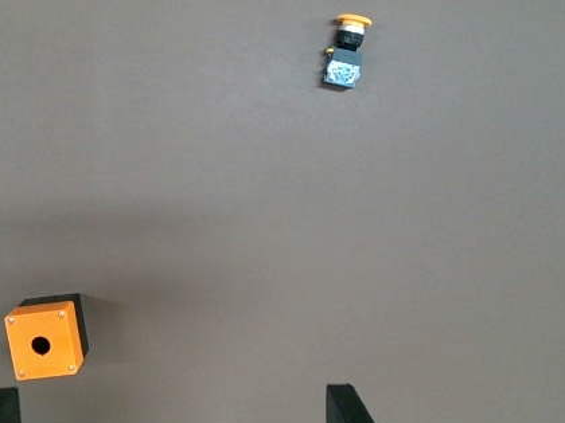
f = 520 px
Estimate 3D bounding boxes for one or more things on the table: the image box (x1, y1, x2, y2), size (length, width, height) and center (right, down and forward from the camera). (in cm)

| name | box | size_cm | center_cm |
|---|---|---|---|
| small toy figure | [323, 13, 373, 89] | [7.8, 3.7, 2.8] | [7.0, -18.0, 59.9] |

